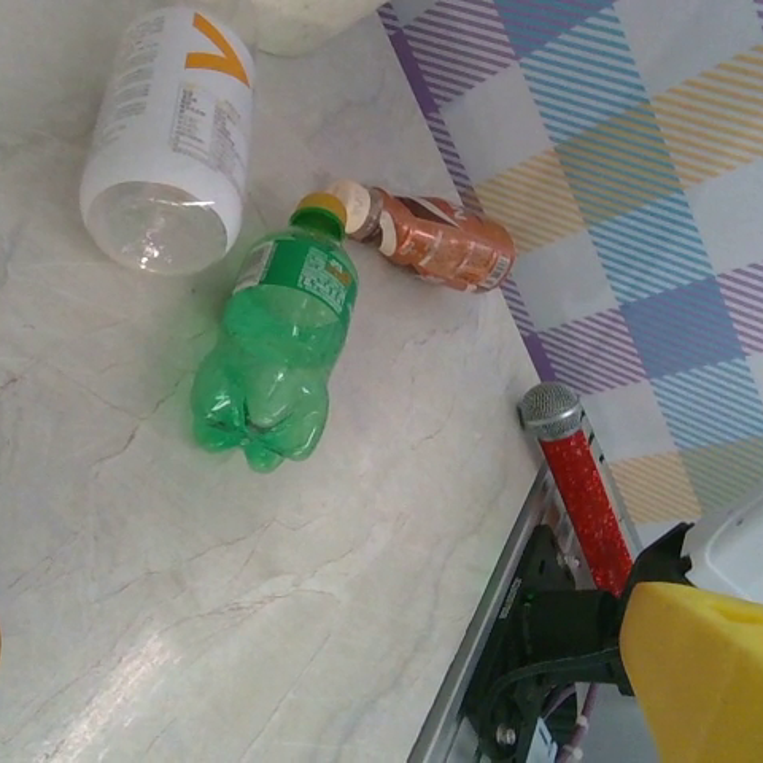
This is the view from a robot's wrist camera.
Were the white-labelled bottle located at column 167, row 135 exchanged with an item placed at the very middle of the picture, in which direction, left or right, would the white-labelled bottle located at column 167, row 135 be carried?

right

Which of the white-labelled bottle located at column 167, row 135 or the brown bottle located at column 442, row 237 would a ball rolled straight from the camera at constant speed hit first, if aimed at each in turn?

the white-labelled bottle

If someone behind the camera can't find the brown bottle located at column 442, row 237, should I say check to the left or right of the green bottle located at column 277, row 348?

right

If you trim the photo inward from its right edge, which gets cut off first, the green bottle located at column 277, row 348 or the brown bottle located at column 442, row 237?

the brown bottle

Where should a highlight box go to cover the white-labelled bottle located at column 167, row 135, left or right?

left

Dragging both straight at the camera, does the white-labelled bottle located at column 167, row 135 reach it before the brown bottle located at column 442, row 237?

yes

